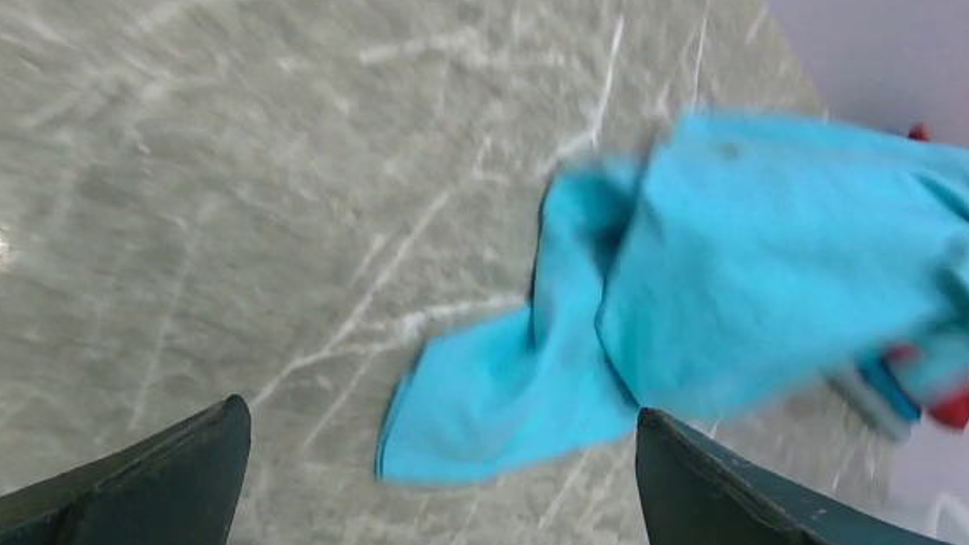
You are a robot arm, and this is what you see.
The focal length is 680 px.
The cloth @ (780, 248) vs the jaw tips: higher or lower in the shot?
The cloth @ (780, 248) is higher in the shot.

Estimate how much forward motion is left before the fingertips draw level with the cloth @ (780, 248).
The cloth @ (780, 248) is 0.183m ahead.

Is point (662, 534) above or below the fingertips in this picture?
In the picture, point (662, 534) is below the fingertips.

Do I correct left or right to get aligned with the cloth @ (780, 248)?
Right for the cloth @ (780, 248).

